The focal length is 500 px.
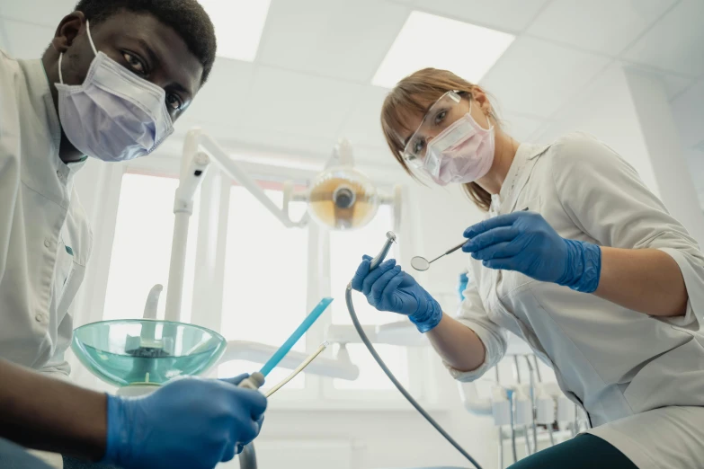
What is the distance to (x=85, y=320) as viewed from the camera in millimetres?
2574

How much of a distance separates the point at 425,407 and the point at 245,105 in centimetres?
198

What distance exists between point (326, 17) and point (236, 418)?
81.2 inches

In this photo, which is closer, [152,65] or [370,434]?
[152,65]

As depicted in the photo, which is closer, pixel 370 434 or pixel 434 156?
pixel 434 156

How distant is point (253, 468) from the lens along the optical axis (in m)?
0.86

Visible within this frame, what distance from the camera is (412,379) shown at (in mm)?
3094

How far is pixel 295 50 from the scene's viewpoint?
2.43m

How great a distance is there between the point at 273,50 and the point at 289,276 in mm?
1356

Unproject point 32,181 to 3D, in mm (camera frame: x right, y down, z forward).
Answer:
(-551, -92, 865)

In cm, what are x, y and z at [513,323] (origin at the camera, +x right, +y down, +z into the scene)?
(39, 21, 120)

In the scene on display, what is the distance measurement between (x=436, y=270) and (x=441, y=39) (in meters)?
1.39

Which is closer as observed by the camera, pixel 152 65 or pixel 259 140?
pixel 152 65

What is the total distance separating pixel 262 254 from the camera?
3.13 meters

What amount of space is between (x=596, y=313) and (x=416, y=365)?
2.26 metres

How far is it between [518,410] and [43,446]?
5.65 ft

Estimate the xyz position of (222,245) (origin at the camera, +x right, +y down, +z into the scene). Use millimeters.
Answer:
(-766, 66, 2965)

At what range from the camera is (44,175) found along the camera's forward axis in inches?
34.8

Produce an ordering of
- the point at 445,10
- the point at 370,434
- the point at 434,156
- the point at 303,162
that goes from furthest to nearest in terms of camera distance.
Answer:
1. the point at 370,434
2. the point at 445,10
3. the point at 303,162
4. the point at 434,156

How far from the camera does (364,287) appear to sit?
1.15 metres

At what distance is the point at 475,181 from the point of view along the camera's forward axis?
4.62 ft

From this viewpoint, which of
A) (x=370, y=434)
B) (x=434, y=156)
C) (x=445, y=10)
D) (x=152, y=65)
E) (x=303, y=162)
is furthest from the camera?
(x=370, y=434)

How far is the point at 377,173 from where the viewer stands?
136 inches
